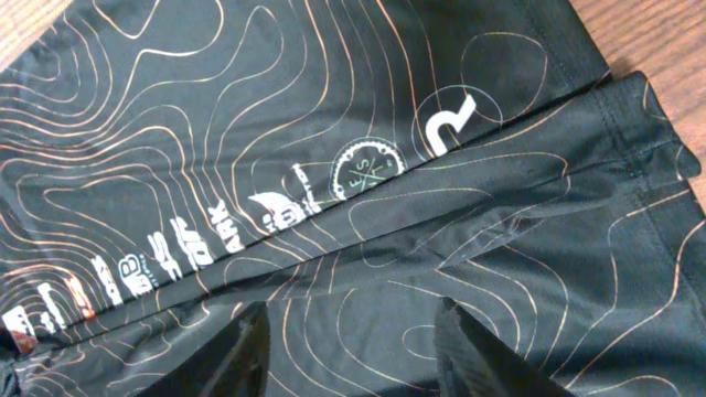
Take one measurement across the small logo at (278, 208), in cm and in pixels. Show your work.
Real size ≈ 2.4 cm
Endpoints: (269, 191), (289, 226)
Size in pixels = sqrt((289 - 269)^2 + (226 - 191)^2) = 40 px
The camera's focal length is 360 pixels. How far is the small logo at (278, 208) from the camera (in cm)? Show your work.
Depth = focal length * real size / size in pixels = 360 * 2.4 / 40 = 21.6 cm
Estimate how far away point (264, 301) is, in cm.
22.4
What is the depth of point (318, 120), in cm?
20.2
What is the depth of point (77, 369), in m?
0.275
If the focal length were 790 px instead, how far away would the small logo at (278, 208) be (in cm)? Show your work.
Depth = focal length * real size / size in pixels = 790 * 2.4 / 40 = 47.4 cm
